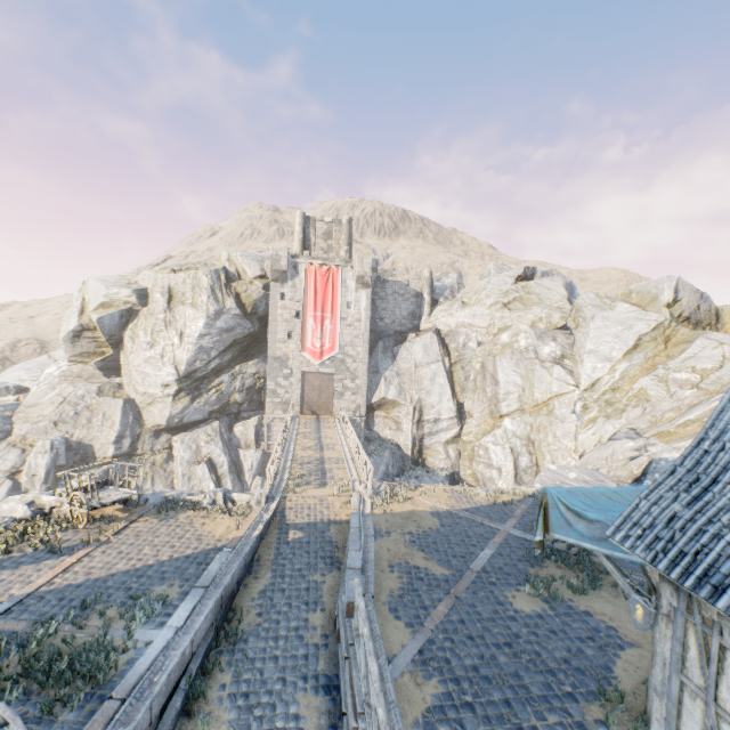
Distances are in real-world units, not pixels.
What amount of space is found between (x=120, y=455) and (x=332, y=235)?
91.0 ft

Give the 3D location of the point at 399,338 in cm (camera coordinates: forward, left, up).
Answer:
(3688, -351, 271)

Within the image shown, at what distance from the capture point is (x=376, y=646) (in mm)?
7711

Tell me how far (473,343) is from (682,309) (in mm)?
14858

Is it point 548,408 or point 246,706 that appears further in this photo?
point 548,408

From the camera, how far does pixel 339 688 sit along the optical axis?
320 inches

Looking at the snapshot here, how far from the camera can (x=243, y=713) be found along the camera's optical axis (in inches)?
297

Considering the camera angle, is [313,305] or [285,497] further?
[313,305]

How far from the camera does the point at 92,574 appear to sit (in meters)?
9.67

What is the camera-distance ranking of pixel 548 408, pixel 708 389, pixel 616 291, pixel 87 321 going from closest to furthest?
pixel 708 389 < pixel 548 408 < pixel 87 321 < pixel 616 291

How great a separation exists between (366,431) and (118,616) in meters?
26.7

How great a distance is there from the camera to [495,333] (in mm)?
33000

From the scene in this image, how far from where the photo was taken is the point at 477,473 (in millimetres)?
28406

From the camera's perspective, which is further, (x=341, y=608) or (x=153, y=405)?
(x=153, y=405)

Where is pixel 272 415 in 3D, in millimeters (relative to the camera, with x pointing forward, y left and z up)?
(32562, 8293, -4528)

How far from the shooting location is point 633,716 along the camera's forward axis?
255 inches

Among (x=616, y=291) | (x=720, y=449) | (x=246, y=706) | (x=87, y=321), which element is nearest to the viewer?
(x=720, y=449)

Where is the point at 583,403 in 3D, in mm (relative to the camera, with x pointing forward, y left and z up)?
(24344, -14568, -2548)

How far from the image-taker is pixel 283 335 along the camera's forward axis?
107 ft

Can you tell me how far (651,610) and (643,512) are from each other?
1677mm

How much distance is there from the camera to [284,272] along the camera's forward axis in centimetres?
3194

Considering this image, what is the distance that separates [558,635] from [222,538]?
9.60 metres

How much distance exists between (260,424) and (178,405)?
714 centimetres
